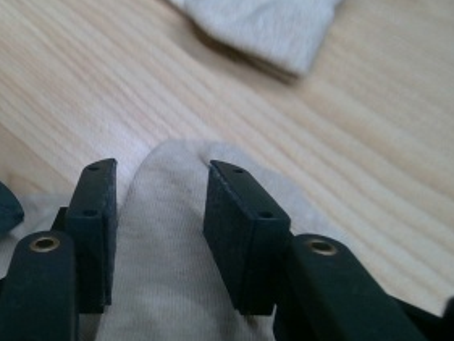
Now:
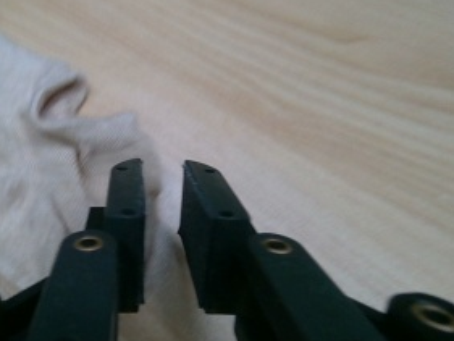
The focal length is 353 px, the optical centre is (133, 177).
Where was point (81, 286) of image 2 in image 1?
on the gripper
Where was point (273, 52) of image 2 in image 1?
[444, 254]
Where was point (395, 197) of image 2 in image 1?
out of view
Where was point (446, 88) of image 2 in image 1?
out of view
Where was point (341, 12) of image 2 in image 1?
out of view
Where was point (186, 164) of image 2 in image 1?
on the gripper
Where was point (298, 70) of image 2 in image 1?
out of view
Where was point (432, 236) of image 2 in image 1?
out of view
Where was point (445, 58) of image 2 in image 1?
out of view
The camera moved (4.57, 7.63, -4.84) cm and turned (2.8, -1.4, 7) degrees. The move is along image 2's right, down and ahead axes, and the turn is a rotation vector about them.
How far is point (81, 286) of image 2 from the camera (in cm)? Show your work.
In image 1: it moves with the camera, so can't triangulate
Depth by eye ≈ 5.6 cm
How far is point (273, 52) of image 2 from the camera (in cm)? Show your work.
In image 1: (444, 254)
Lens distortion: small
With the camera's turn undone = (444, 254) rotated by (-2.8, 1.4, -7) degrees = (471, 234)
Parallax in x = 471 - 273 = 198 px
Pixels from centre = 471 - 133 = 338 px
Depth = (focal length × move right - pixels from centre × move ahead) / parallax = (353 × 4.57 - 338 × (-4.84)) / 198 = (1613.21 - (-1635.92)) / 198 = 3249.13 / 198 = 16.4 cm
